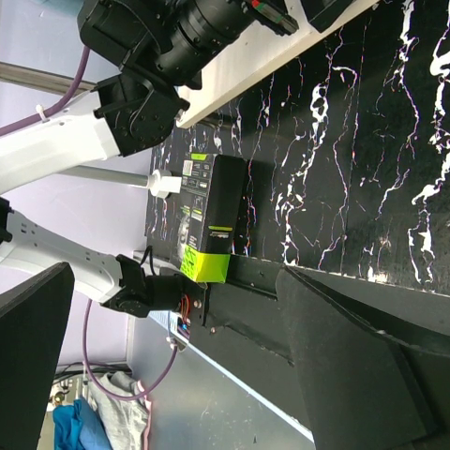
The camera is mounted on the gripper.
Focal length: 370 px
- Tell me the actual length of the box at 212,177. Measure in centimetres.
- about 17.9 centimetres
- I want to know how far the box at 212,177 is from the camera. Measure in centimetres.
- about 49.7 centimetres
